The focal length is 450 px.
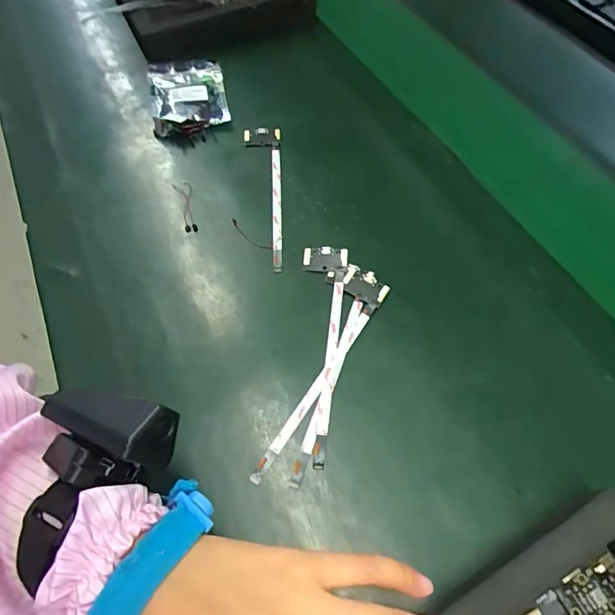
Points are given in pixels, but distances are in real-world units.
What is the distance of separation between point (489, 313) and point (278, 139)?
27.1 cm

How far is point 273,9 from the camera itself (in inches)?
21.24

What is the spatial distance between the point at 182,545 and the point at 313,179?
327 mm

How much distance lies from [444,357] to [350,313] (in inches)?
3.06

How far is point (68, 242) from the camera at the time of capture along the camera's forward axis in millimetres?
376

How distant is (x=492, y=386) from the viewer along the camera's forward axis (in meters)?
0.326

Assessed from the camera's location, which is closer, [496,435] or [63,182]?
[496,435]

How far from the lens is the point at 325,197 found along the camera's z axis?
0.417 meters

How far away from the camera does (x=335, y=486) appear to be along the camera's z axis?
0.285 meters

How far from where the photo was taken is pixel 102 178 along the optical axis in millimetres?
410

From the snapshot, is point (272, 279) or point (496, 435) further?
point (272, 279)

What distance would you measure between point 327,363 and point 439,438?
93 millimetres

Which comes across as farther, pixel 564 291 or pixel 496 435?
pixel 564 291

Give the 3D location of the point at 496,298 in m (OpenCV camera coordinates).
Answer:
(0.151, -0.007, 0.357)

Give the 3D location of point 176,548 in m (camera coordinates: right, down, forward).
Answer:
(-0.059, 0.109, 0.203)

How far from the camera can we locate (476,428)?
31.0cm

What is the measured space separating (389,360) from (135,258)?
0.728 feet

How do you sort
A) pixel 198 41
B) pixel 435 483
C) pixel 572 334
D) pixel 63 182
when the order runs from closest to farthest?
pixel 435 483 → pixel 572 334 → pixel 63 182 → pixel 198 41

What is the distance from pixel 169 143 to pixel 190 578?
392 millimetres

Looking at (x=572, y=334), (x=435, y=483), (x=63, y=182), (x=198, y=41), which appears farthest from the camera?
(x=198, y=41)

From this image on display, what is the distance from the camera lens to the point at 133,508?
0.693ft

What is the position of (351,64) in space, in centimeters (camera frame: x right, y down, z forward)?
(5.8, -31.9, 58.8)

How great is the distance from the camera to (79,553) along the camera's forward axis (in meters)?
0.192
